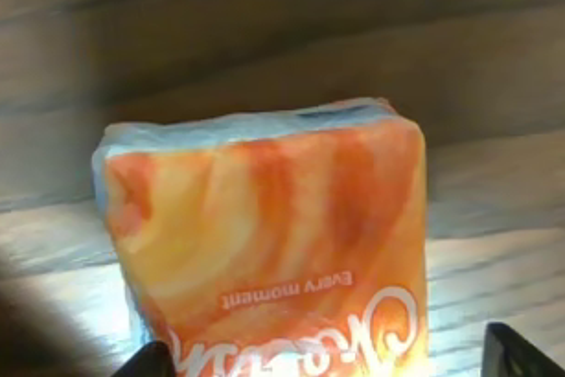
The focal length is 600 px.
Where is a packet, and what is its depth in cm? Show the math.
Pixel: (273, 245)
Edge pixels: (138, 309), (425, 299)
Apparent size = sqrt((425 - 138)^2 + (309 - 299)^2) = 287 px
Physical size: about 4.4 cm
Distance = focal length * physical size / apparent size = 600 * 4.4 / 287 = 9.2 cm
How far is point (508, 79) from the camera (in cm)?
11.7
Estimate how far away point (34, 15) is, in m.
0.105
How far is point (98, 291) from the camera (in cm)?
11.9
